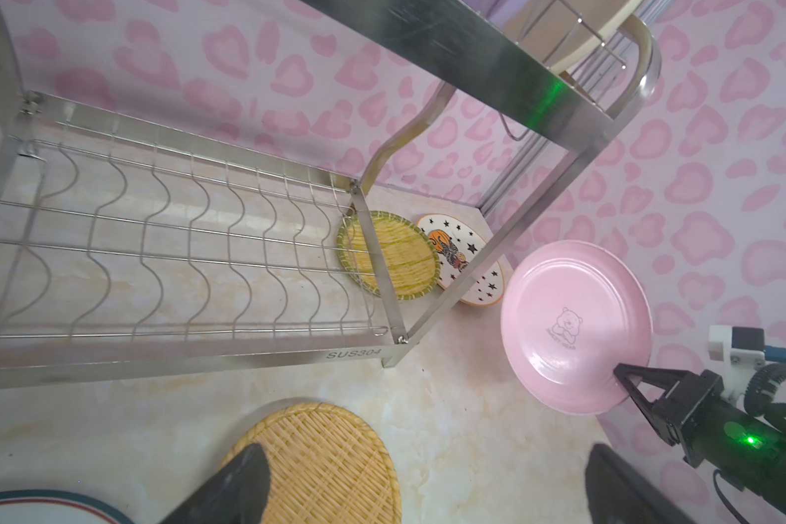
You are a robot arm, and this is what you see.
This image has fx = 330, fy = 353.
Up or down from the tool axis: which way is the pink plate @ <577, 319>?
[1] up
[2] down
[2] down
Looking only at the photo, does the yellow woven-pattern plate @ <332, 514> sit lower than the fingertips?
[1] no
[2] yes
[2] yes
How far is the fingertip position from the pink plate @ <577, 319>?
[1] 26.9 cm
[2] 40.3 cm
[2] 40.3 cm
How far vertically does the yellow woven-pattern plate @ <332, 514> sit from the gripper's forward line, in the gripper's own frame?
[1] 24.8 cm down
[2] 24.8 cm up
[1] 24.8 cm down
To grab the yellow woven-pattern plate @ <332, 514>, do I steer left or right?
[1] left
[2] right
[1] left
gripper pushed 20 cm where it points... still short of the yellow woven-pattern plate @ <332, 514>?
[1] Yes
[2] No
[2] No
